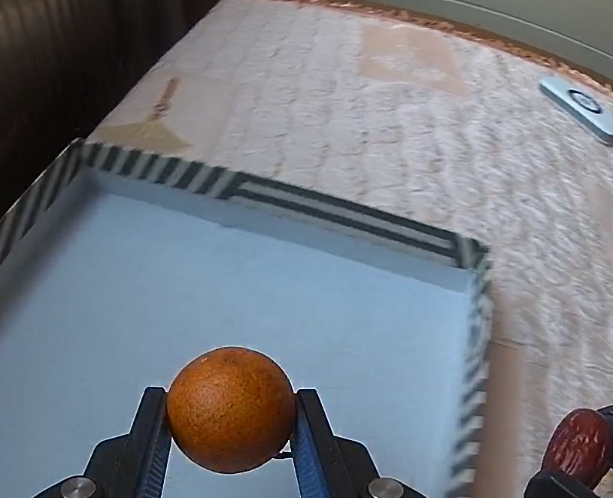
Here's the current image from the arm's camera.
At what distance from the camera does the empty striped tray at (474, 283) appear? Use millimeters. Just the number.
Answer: 213
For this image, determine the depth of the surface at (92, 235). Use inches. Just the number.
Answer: 9.0
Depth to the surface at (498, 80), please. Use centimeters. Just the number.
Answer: 42.0
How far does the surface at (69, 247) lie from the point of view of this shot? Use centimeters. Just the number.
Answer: 22.1
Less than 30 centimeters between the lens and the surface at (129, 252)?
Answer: Yes.
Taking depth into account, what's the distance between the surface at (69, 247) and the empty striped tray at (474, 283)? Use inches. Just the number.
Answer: 8.1
